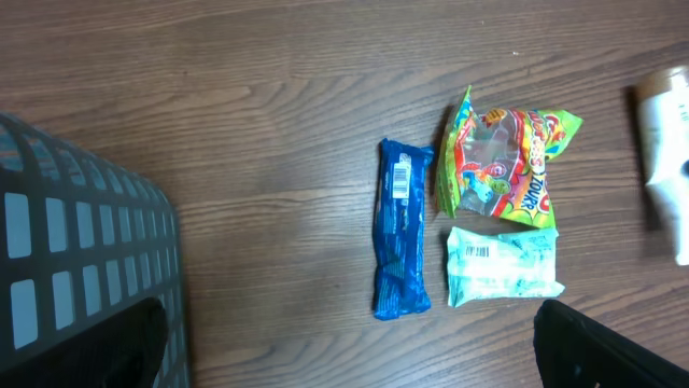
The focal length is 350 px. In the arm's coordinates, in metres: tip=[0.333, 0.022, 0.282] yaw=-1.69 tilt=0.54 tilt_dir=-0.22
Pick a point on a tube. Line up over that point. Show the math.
Tube: at (666, 140)
Going straight down, the gripper lands at: (328, 248)
Offset right in the image ≈ 0.357 m
Offset up in the image ≈ 0.118 m
Image right, in the arm's axes = (cos(yaw), sin(yaw)) = (cos(-1.69), sin(-1.69)) = (-0.119, -0.993)
Image up, in the arm's axes = (-sin(yaw), cos(yaw)) = (0.993, -0.119)
Move = offset right · image right + offset up · image up = 0.357 · (-0.119, -0.993) + 0.118 · (0.993, -0.119) = (0.075, -0.369) m
Goal = tip + move = (0.333, 0.022) + (0.075, -0.369) = (0.408, -0.347) m
Length of the move = √(0.075² + (-0.369)²) = 0.377 m
Already lined up (within 0.02 m)? 0.377 ≥ 0.02, so no
